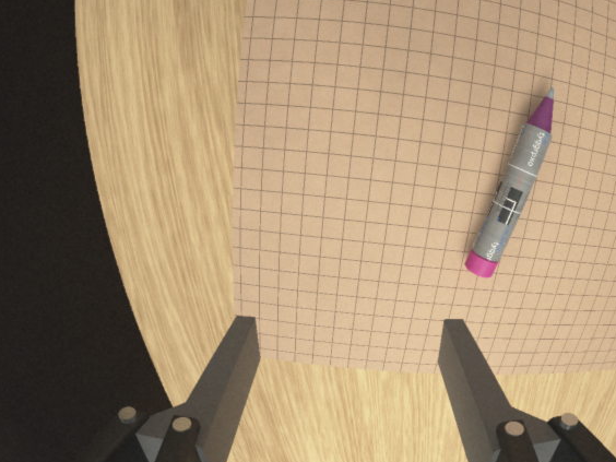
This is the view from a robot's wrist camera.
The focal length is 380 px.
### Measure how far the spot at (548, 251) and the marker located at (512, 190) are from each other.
5.7 cm

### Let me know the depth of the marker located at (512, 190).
17.2 cm

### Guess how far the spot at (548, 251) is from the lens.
19.6 cm

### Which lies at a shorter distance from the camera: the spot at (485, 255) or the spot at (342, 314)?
the spot at (485, 255)

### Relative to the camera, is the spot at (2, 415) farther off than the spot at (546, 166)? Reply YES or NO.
YES

